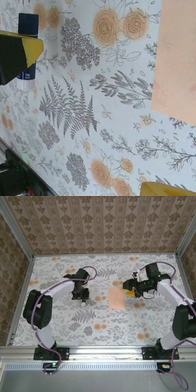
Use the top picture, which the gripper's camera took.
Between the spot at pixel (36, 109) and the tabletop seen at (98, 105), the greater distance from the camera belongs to the spot at pixel (36, 109).
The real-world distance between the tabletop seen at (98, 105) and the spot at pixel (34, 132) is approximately 21.8 centimetres.
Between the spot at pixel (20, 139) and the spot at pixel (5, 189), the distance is 11.4 centimetres.
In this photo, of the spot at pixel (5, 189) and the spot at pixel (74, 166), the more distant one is the spot at pixel (5, 189).
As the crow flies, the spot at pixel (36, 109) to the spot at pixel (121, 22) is 25.8 centimetres.
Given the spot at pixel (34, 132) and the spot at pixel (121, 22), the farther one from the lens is the spot at pixel (34, 132).
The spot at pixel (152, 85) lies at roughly 25.6 centimetres from the camera.
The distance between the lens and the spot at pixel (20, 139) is 55.8 centimetres.
